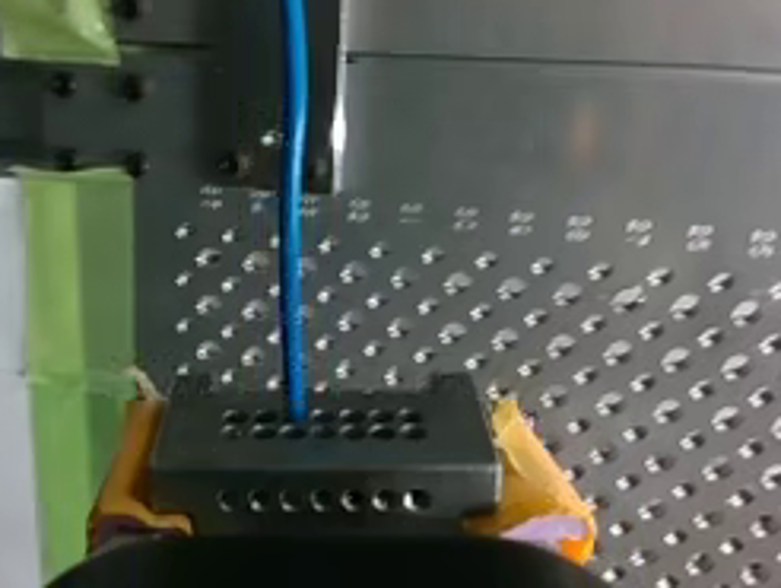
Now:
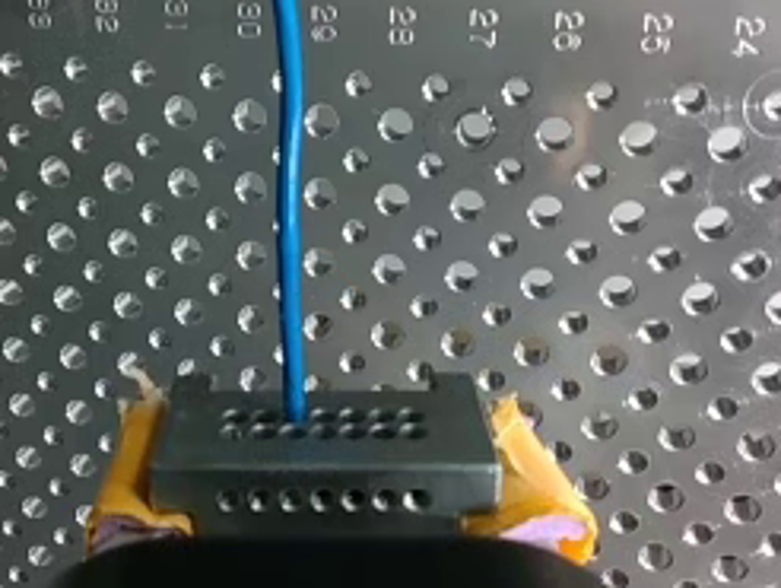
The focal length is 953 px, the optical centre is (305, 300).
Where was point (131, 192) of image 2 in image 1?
[360, 333]
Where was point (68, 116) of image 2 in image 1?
[318, 278]
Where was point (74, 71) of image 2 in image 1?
[326, 247]
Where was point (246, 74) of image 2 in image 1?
[457, 256]
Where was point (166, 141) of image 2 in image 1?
[391, 298]
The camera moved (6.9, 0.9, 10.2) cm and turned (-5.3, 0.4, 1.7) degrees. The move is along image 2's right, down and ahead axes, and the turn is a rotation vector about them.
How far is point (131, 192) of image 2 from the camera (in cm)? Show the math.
In image 1: (360, 333)
Lens distortion: small
Without the rotation = (360, 333) rotated by (5.3, -0.4, -1.7) degrees = (353, 243)
Parallax in x = 353 - 131 = 222 px
Pixels from centre = 353 - 305 = 48 px
Depth = (focal length * move right - pixels from centre * move ahead) / parallax = (953 * 6.9 - 48 * 10.2) / 222 = (6575.7 - 489.6) / 222 = 6086.1 / 222 = 27.4 cm
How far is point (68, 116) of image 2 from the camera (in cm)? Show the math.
In image 1: (318, 278)
Lens distortion: small
Without the rotation = (318, 278) rotated by (5.3, -0.4, -1.7) degrees = (309, 189)
Parallax in x = 309 - 68 = 241 px
Pixels from centre = 309 - 305 = 4 px
Depth = (focal length * move right - pixels from centre * move ahead) / parallax = (953 * 6.9 - 4 * 10.2) / 241 = (6575.7 - 40.8) / 241 = 6534.9 / 241 = 27.1 cm
